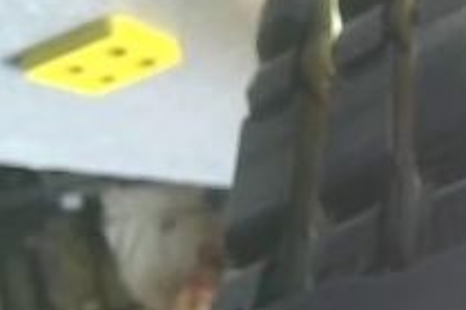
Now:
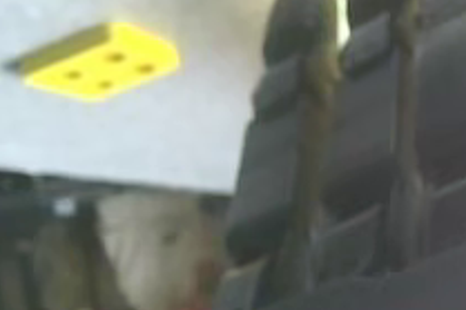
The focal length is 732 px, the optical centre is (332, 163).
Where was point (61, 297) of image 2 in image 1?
[68, 291]
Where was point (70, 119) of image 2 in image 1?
[72, 114]
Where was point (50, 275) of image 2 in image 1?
[57, 269]
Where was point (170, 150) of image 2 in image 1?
[173, 144]
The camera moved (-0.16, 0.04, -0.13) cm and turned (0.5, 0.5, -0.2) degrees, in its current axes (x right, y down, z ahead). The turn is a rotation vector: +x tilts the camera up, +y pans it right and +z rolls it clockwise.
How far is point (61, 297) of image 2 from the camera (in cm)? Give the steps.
Same point in image 1: (68, 291)
Lens distortion: small
Corrected for the turn = (68, 291) rotated by (-0.5, -0.5, 0.2) degrees = (60, 297)
Shift in x = 60 − 61 = -1 px, too small to triangulate
Depth ≈ 151.8 cm
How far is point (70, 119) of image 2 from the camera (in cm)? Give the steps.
Same point in image 1: (72, 114)
Lens distortion: small
Corrected for the turn = (72, 114) rotated by (-0.5, -0.5, 0.2) degrees = (65, 119)
Shift in x = 65 − 70 = -5 px, too small to triangulate
Depth ≈ 33.4 cm
